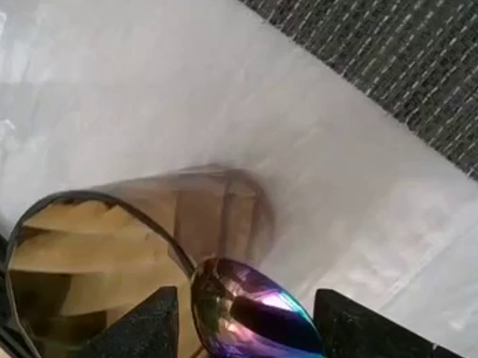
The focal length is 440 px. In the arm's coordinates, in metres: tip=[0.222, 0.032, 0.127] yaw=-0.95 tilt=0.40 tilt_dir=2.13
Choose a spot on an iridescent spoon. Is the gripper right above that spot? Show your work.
Iridescent spoon: pixel (257, 331)
Where the gripper would land: (249, 308)
Offset right in the image ≈ 0.004 m
Offset up in the image ≈ -0.003 m
Image right, in the arm's axes = (cos(yaw), sin(yaw)) = (cos(-0.95), sin(-0.95)) = (0.582, -0.813)
Image up, in the arm's axes = (-sin(yaw), cos(yaw)) = (0.813, 0.582)
Move = offset right * image right + offset up * image up = 0.004 * (0.582, -0.813) + (-0.003) * (0.813, 0.582) = (0.000, -0.005) m
New position = tip + move = (0.222, 0.032) + (0.000, -0.005) = (0.222, 0.027) m
Length of the move = sqrt(0.000^2 + (-0.005)^2) = 0.005 m
Lined up (within 0.02 m)? 0.005 < 0.02, so yes
